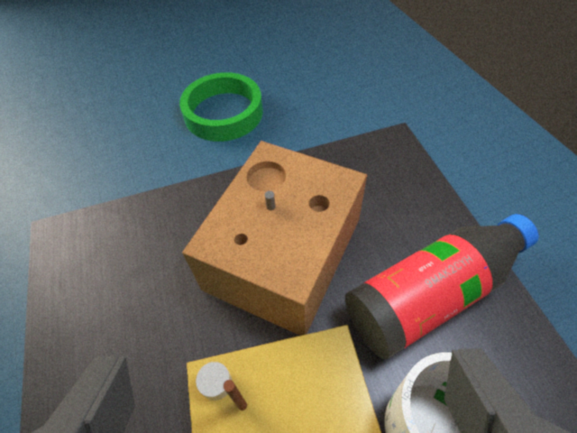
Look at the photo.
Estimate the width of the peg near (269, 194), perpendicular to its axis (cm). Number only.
0.7
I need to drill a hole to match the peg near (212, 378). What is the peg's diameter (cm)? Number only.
2.3
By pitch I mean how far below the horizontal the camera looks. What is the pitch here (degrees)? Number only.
55
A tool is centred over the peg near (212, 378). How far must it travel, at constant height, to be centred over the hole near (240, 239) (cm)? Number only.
9.4
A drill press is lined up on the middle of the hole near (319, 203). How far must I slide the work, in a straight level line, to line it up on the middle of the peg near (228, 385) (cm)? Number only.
15.1
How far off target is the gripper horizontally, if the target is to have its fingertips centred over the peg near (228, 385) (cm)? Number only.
4.5
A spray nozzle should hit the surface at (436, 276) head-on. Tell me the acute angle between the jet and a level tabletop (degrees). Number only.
84
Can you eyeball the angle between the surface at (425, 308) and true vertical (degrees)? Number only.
51
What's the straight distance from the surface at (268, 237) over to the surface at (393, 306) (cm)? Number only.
10.3
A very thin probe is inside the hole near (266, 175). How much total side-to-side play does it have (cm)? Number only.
3.3
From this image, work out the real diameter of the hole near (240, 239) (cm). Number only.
1.1
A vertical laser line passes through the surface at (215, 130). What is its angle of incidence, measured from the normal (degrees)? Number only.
88
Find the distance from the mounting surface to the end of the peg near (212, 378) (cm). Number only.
1.4
